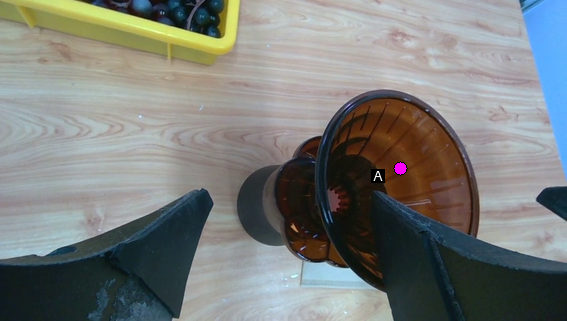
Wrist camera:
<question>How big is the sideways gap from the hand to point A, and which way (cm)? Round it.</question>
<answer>right by 8</answer>
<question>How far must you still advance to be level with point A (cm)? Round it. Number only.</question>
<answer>4</answer>
